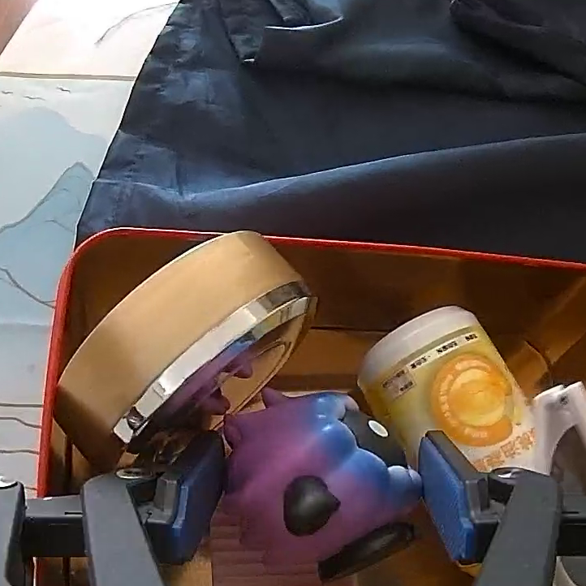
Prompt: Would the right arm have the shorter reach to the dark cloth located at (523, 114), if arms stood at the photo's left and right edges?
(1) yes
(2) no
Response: 1

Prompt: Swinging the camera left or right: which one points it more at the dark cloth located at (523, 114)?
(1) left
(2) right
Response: 2

